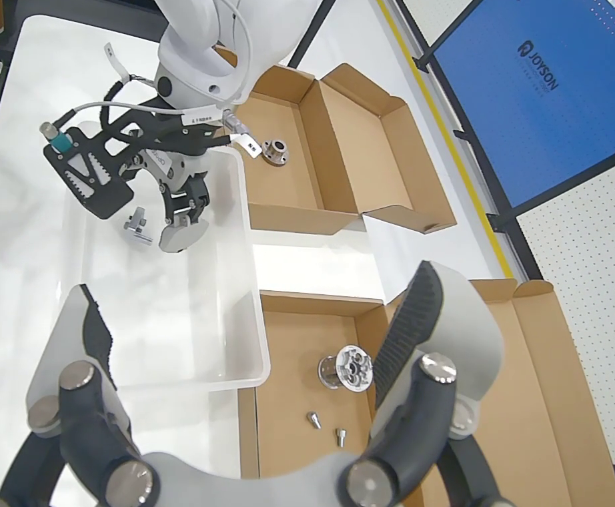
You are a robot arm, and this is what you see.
(1) Can you tell how far the tray located at (222, 301) is from the camera? Reply in plain English.
Solution: The tray located at (222, 301) appears at a camera distance of 409 mm.
(2) What's the range from the camera to pixel (103, 464)? Reply in plain English.
Solution: Judging by eye, pixel (103, 464) is 58 mm from the camera.
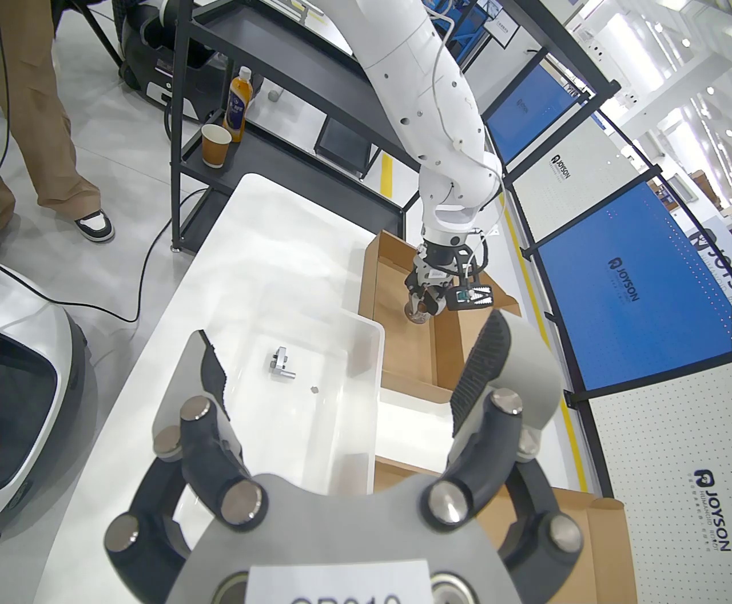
(3) Can you tell how far the tiny nut located at (313, 389) is from the camera? Reply in plain English.
Solution: The tiny nut located at (313, 389) appears at a camera distance of 421 mm.
(4) What's the range from the camera to the small bracket located at (279, 362)? Reply in plain English.
Solution: Judging by eye, the small bracket located at (279, 362) is 398 mm from the camera.
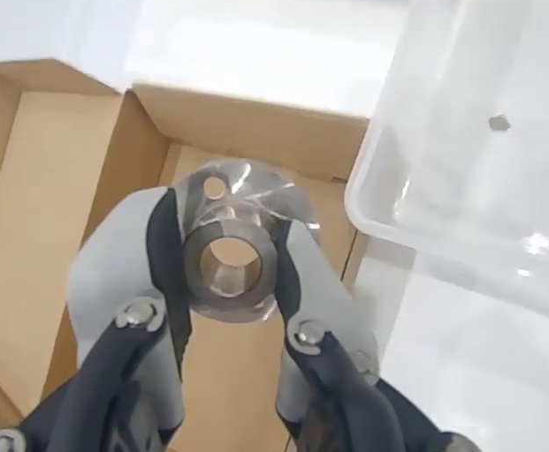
(5) Can you tell how far pixel (453, 52) is from the camera? Reply in plain English.
Solution: Pixel (453, 52) appears at a camera distance of 314 mm.
(6) What's the range from the camera to the flanged metal bushing located at (223, 293)? Reply in plain English.
Solution: Judging by eye, the flanged metal bushing located at (223, 293) is 134 mm from the camera.
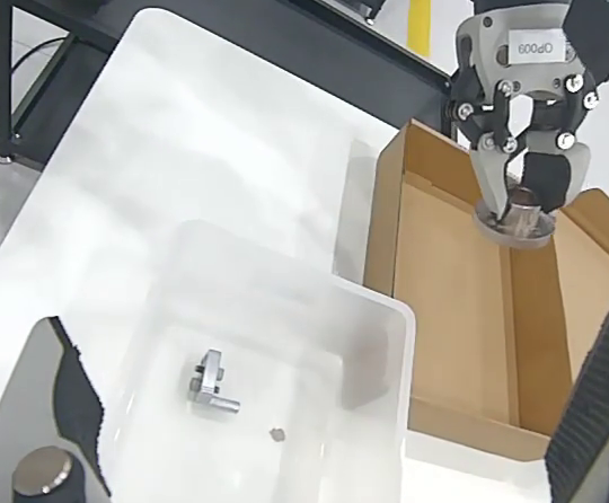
(7) Can you tell how far pixel (365, 217) is from the camera? Reply in plain English.
Solution: Pixel (365, 217) appears at a camera distance of 557 mm.
(8) What's the range from the camera to pixel (170, 363)? Reply in plain English.
Solution: Judging by eye, pixel (170, 363) is 418 mm from the camera.
